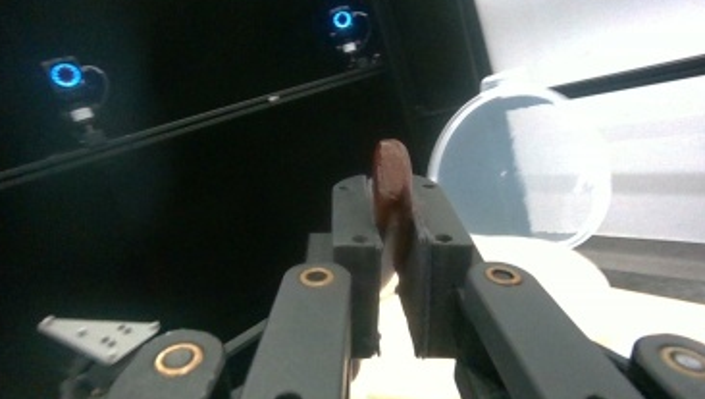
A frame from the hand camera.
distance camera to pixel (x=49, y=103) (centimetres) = 98.6
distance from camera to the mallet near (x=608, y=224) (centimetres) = not visible
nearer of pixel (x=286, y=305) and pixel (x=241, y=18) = pixel (x=286, y=305)
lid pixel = (x=522, y=166)
